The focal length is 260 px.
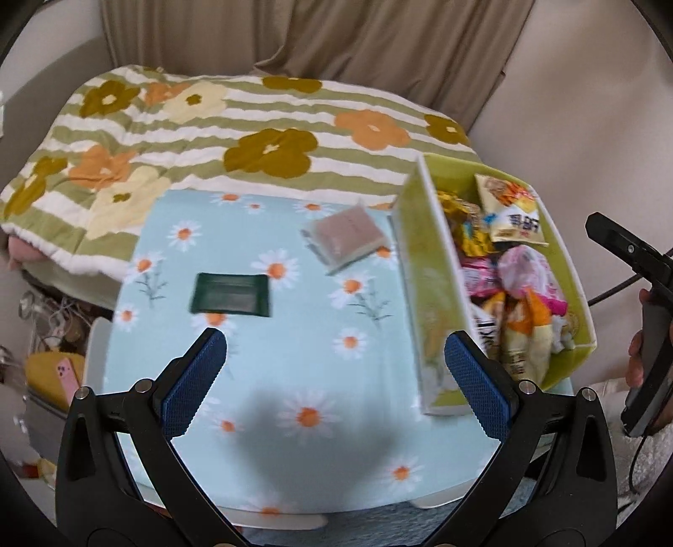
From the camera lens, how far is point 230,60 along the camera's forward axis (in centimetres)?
99.4

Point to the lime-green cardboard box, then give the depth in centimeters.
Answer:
[425,303], 27.8 centimeters

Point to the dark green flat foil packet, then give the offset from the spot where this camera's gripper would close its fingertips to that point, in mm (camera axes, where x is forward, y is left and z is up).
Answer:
(230, 293), offset (161, 128, -9)

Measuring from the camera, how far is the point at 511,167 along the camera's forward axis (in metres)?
0.942

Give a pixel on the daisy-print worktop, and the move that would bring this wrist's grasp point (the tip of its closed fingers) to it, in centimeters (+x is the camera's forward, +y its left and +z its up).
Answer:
[294,378], offset (13.0, 4.7, -9.9)

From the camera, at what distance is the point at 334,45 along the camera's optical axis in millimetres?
968

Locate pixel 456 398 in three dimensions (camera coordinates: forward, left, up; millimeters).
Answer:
(211, -119, -142)

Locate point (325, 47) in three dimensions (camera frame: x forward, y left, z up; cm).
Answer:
(96.1, 5.7, 102.4)

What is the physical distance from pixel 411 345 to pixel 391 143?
0.763 m

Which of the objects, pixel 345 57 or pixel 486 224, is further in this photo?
pixel 345 57

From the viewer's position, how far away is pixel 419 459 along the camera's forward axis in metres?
0.228

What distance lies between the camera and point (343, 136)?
2.691ft

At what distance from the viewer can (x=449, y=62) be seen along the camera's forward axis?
981 millimetres

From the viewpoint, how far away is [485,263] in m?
0.303

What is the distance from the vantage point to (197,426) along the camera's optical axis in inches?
8.04

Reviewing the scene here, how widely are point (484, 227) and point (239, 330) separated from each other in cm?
33.7

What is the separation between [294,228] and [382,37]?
118.1 cm

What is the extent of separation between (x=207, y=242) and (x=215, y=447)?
259mm

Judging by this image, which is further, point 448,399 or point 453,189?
point 453,189

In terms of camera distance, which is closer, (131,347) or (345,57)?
(131,347)
